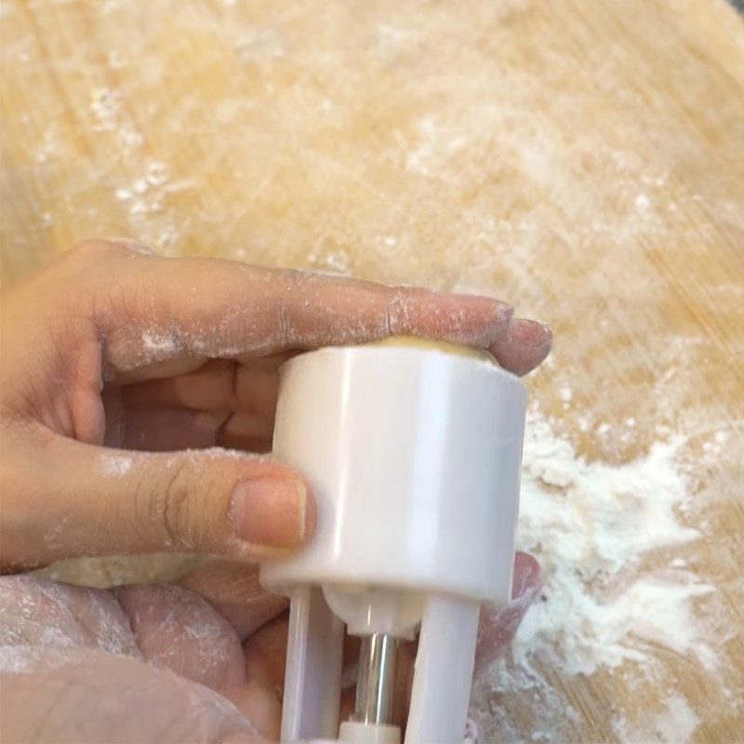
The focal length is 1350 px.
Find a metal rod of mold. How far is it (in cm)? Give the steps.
Position in the image: (376, 679)
Opposite edges: (372, 723), (380, 633)
Size in the image = √((380 - 372)² + (723 - 633)²) = 90 px
Real size ≈ 1.7 cm
Distance from the camera = focal length × real size / size in the image = 1350 × 1.7 / 90 = 25.5 cm
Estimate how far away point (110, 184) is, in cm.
35.8
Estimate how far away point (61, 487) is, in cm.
27.1
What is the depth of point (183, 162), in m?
0.359
